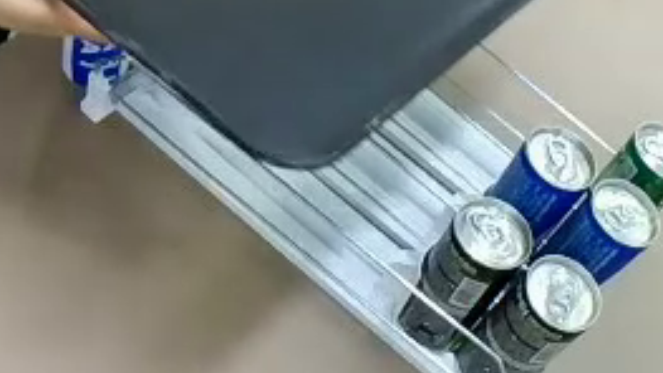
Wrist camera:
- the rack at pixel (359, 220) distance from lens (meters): 0.67
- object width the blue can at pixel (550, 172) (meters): 0.07
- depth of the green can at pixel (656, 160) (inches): 24
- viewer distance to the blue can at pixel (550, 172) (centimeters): 57
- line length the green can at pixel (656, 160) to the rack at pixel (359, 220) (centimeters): 22
